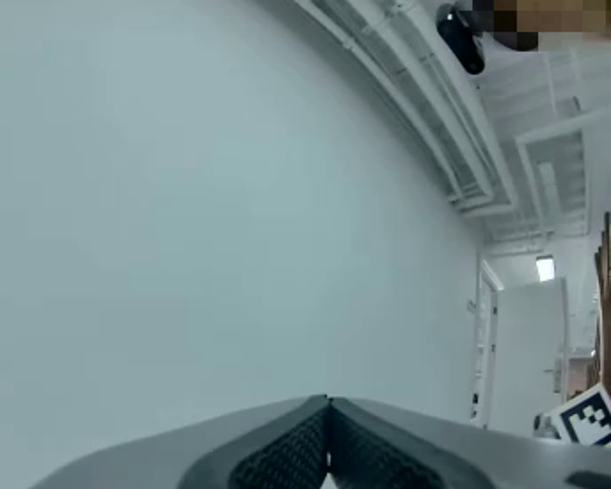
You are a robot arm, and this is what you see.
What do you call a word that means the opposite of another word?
A word that means the opposite of another is called an antonym.
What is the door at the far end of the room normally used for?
It is used to close off or give access to a room.
Find the distance between the white door at pixel (521, 344) and the camera.
Close to 7.2 feet.
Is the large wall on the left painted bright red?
No, it's a pale colour.
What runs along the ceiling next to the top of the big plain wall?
White pipes
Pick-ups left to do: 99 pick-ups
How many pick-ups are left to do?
99 pick-ups
